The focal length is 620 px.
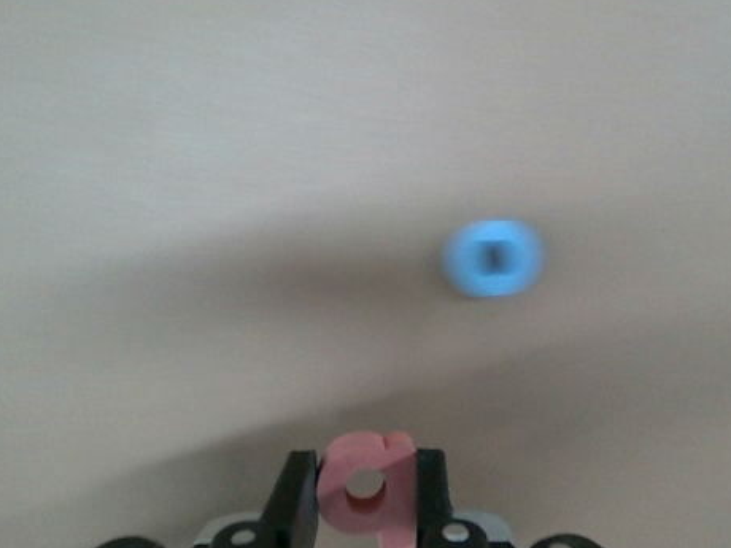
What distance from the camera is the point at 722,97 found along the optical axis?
20.1 cm

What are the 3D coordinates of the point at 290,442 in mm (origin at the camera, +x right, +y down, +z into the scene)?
(-24, 55, 204)

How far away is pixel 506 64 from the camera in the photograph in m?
0.194

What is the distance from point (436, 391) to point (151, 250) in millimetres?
101

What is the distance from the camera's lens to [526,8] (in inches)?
7.56

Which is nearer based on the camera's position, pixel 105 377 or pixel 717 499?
pixel 105 377

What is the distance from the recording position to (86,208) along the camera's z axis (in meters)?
0.189

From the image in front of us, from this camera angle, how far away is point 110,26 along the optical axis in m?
0.183

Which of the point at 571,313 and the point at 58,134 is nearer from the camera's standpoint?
the point at 58,134

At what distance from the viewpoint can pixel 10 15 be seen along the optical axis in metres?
0.180

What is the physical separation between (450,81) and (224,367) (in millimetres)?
116

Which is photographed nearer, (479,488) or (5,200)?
(5,200)

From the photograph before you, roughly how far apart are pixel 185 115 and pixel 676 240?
0.549ft

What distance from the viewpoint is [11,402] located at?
0.195 metres

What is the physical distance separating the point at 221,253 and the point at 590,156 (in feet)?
0.407

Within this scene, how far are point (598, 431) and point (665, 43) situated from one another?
5.30 inches

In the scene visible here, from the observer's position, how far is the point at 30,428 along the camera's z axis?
19.6cm

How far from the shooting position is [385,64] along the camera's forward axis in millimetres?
191

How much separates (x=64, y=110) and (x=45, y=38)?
0.82 inches

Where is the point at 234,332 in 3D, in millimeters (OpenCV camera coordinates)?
(-41, 18, 198)

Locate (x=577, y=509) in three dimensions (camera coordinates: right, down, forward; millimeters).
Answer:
(75, 83, 216)
